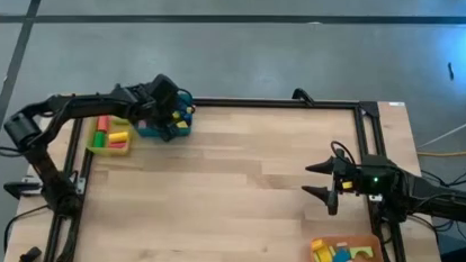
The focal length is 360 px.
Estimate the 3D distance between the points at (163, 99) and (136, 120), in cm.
8.9
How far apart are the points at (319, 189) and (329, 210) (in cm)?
6.4
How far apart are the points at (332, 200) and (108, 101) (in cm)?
58.7
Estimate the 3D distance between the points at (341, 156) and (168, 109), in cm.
48.8
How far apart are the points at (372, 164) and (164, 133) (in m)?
0.56
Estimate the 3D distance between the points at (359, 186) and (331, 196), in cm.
7.4
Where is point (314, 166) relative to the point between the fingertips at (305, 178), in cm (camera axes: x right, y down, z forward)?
2.5, -3.1, 0.1
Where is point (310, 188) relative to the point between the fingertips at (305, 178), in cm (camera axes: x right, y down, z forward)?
0.4, 2.5, -3.3
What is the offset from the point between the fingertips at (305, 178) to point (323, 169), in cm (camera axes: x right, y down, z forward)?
4.9, -2.5, -0.1
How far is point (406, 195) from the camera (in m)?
0.85
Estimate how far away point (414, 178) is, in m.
0.86
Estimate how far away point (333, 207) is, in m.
0.89
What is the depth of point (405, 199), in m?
0.85
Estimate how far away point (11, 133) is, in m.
0.70
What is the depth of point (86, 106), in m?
0.76
